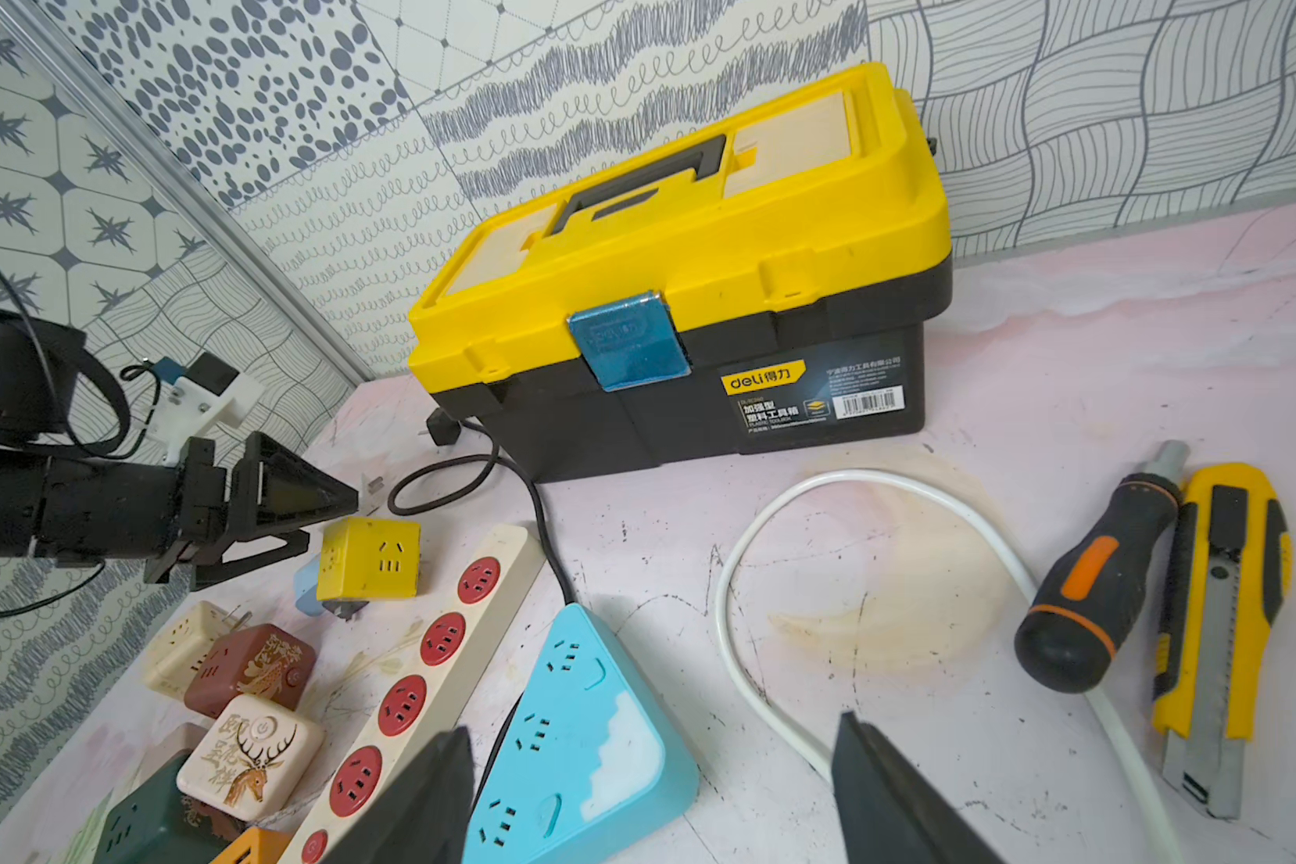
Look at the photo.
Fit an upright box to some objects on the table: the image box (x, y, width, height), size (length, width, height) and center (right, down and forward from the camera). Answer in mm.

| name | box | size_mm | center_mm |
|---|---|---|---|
| black orange screwdriver | [1015, 440, 174, 253] | [147, 30, 42] | [220, 57, 244] |
| yellow utility knife | [1153, 464, 138, 355] | [150, 36, 21] | [244, 77, 223] |

